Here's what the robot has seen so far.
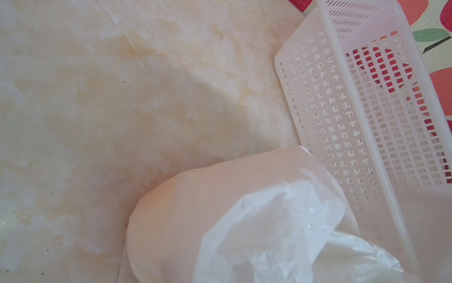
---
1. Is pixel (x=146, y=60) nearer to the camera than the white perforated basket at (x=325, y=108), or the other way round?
pixel (x=146, y=60)
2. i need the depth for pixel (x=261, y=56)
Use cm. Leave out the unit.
38.7
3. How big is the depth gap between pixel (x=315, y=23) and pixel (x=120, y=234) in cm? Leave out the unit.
11.4
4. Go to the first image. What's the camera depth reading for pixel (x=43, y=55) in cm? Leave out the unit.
19.0
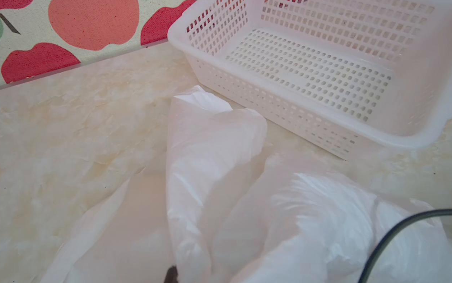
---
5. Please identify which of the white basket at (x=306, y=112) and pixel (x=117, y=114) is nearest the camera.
white basket at (x=306, y=112)
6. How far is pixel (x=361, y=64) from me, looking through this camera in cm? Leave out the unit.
47.1
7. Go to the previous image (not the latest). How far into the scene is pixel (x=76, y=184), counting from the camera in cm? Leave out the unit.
18.7
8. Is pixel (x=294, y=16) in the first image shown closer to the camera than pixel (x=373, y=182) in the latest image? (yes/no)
No.
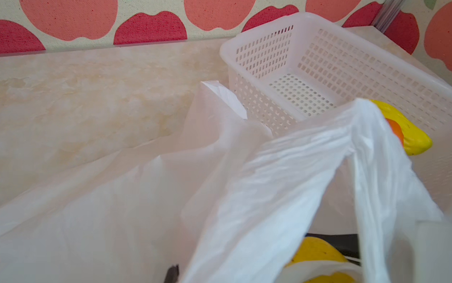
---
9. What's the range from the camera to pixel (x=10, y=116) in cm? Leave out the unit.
34.9
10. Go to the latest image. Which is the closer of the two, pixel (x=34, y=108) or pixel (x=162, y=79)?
pixel (x=34, y=108)
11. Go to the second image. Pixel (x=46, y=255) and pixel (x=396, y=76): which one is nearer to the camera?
pixel (x=46, y=255)
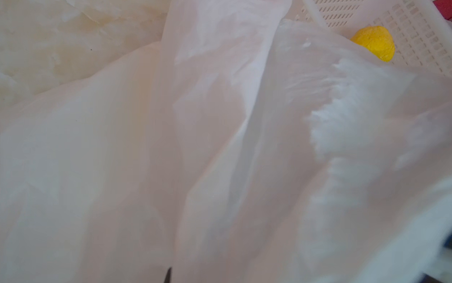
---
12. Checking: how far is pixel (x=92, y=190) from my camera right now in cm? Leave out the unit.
22.4
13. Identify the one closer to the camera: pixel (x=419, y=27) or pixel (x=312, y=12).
pixel (x=312, y=12)
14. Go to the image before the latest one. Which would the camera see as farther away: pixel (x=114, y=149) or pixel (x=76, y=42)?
pixel (x=76, y=42)
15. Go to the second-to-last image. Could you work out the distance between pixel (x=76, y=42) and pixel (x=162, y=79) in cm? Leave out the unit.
23.3
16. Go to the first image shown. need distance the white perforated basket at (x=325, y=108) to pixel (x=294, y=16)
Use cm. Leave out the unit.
22.3
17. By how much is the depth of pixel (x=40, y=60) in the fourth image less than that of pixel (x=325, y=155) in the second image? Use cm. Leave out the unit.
14.6
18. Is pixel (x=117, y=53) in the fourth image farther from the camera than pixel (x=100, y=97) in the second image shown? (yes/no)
No.
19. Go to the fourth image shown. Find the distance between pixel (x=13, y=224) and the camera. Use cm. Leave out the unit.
18.2
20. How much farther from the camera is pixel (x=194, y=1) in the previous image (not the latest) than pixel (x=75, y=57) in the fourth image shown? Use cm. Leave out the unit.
30.9
